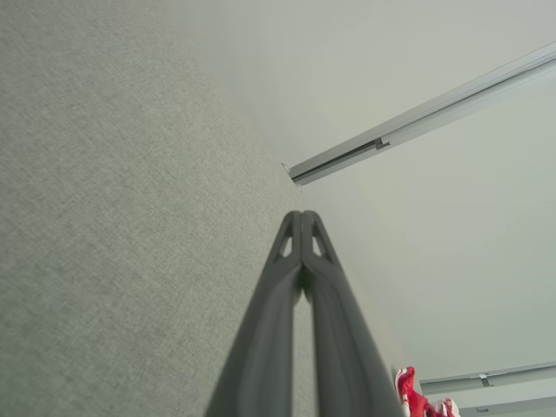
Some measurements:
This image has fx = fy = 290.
I need to know if the surface at (x=153, y=197) is closer than 100 millimeters to the camera.
Answer:
nope
farther from camera: the surface at (x=208, y=306) or the surface at (x=365, y=112)?
Answer:
the surface at (x=365, y=112)
I'd like the distance from the camera to the surface at (x=141, y=318). Give it in millimetres.
Answer:
approx. 179 millimeters
I'd like the distance from the camera to the surface at (x=291, y=86). Give it in millimetres.
Answer:
approx. 657 millimeters
How far is the surface at (x=208, y=306) located from the surface at (x=365, y=112)? Give it in millimetres.
Answer:
approx. 577 millimeters
Report the depth value at the surface at (x=25, y=154). Give it in millimetres.
Answer:
approx. 161 millimeters
Can you tell how far the surface at (x=416, y=212) is from the camera? Give it in millimetres.
Answer:
approx. 743 millimeters
Estimate the distance that separates the surface at (x=141, y=318) and the surface at (x=416, y=212). Give it in millimetres.
Answer:
approx. 731 millimeters
